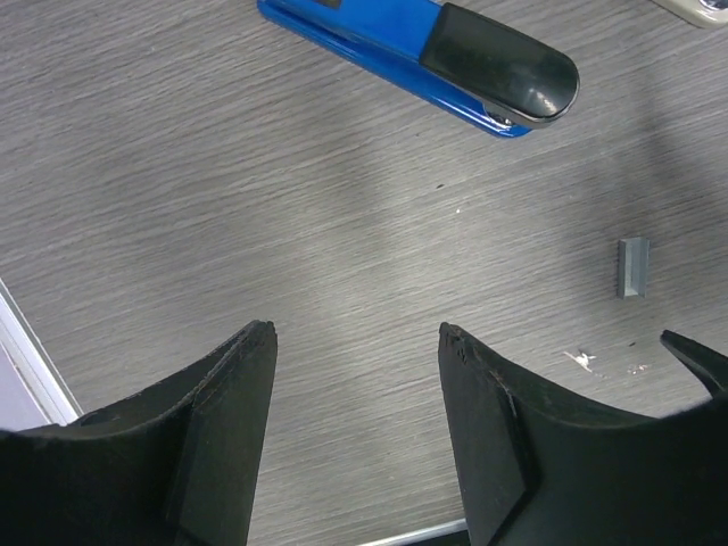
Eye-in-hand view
| depth of point column 243, row 416 | 10.9 centimetres |
| estimated 3D distance, point column 315, row 18 to the staples located at column 634, row 267 | 21.5 centimetres |
| closest to lens, the staples located at column 634, row 267 or the blue stapler located at column 421, row 51 | the blue stapler |
| point column 140, row 141 distance from the blue stapler located at column 421, row 51 | 15.7 centimetres |
| depth reading for point column 315, row 18 | 18.6 centimetres |
